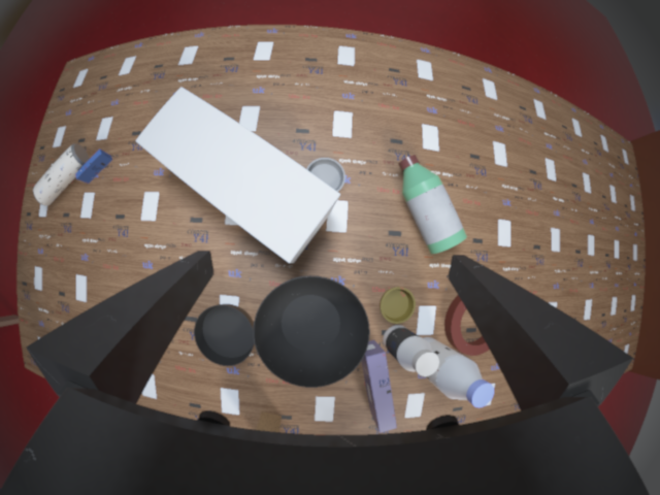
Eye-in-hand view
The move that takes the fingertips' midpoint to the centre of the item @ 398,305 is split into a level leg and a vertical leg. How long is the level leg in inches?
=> About 5.4 inches.
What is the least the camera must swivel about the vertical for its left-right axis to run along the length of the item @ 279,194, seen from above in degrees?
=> About 36 degrees.
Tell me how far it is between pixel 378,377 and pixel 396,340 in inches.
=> About 2.2 inches.
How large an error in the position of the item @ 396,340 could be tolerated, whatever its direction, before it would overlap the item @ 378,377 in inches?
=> About 0.5 inches.
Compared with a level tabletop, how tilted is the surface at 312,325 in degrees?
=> About 0 degrees.
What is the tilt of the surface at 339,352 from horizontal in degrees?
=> About 50 degrees.
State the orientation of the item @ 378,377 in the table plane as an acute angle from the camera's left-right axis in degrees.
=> About 79 degrees.
